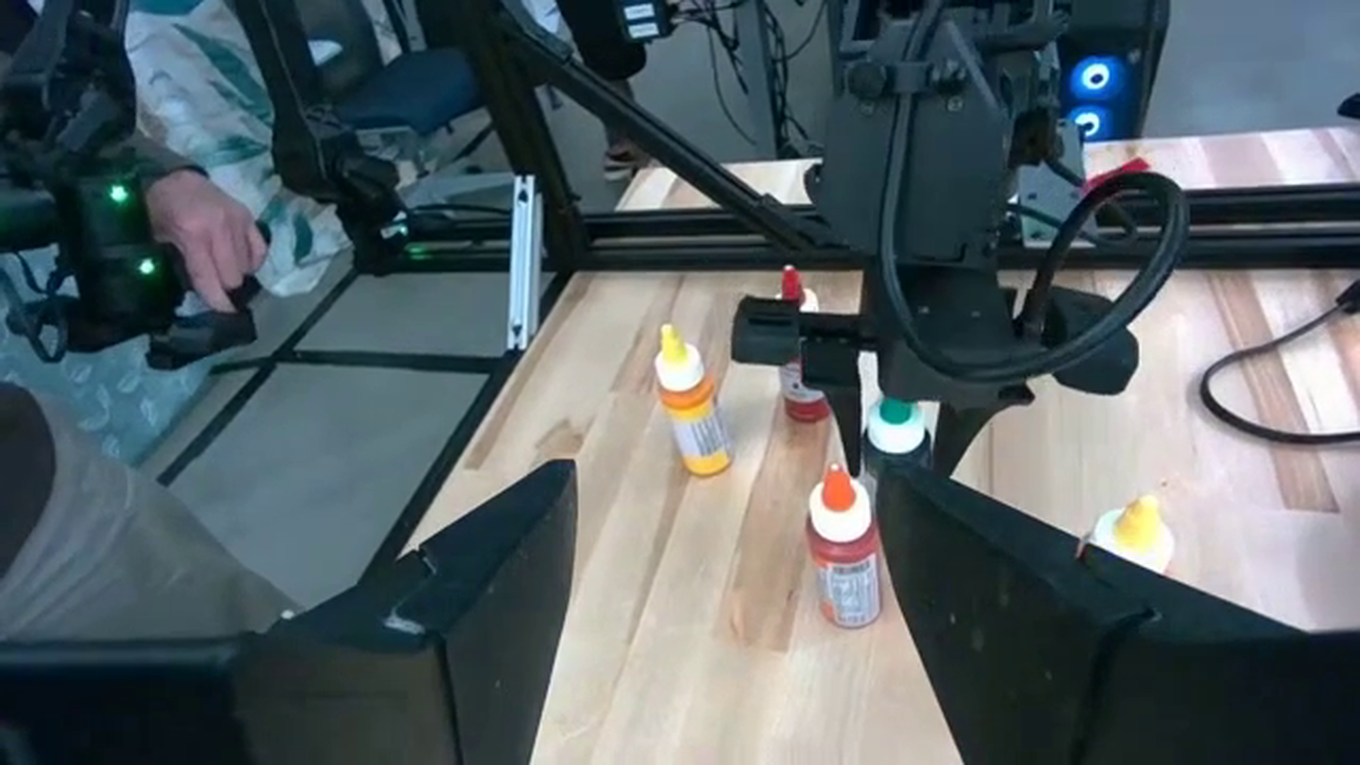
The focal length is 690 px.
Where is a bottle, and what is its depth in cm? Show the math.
Pixel: (687, 383)
Opposite edges: (665, 408), (714, 391)
Size in the image = √((714 − 665)² + (408 − 391)²) = 52 px
True size ≈ 3.1 cm
Depth = focal length × true size / size in the image = 690 × 3.1 / 52 = 41.1 cm
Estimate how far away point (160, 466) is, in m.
2.008
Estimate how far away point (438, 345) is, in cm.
211.0
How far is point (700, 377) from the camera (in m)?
0.416
